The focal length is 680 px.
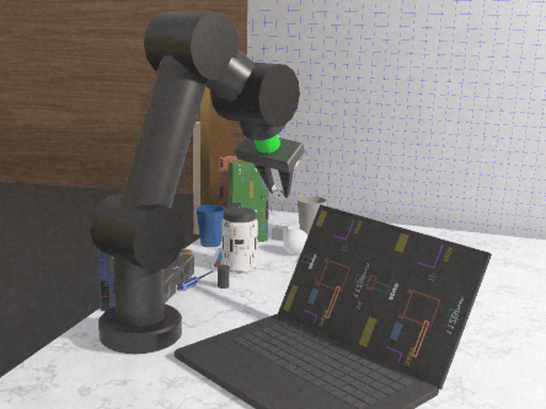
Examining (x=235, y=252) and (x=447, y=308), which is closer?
(x=447, y=308)

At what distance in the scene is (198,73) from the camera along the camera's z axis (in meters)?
1.017

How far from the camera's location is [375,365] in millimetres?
997

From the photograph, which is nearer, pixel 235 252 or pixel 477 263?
pixel 477 263

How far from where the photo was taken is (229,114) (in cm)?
112.5

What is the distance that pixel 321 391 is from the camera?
3.031 feet

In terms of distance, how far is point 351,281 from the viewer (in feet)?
3.585

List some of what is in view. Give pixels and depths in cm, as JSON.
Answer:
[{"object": "laptop", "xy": [351, 331], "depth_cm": 106.3}, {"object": "jar", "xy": [239, 240], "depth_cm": 136.1}, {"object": "cup", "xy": [210, 225], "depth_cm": 152.0}, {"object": "ball", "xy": [294, 241], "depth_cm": 147.4}]

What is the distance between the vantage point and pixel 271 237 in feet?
5.329

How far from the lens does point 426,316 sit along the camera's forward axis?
0.987 m

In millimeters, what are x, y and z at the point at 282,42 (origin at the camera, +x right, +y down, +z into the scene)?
(24, -422, 1785)

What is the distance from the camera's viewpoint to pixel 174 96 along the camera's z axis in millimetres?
1023

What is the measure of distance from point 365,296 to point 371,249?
2.97 inches

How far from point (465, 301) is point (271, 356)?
0.960 feet

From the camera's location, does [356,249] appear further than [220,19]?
Yes

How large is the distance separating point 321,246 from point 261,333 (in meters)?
0.181

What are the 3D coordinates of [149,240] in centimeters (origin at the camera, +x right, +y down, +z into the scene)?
(-18.1, 5.2, 100.2)

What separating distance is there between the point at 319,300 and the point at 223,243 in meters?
0.325
